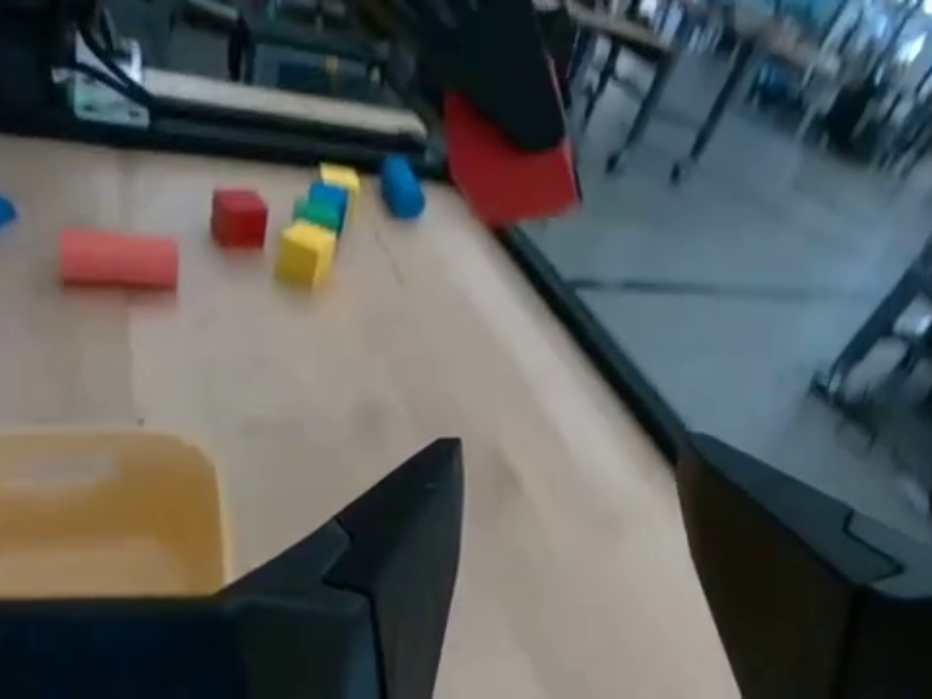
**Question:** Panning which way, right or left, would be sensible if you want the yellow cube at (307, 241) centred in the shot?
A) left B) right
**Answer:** A)

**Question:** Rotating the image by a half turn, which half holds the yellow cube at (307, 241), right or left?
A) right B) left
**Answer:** A)

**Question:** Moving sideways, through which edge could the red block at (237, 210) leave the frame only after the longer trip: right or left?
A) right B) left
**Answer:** A)

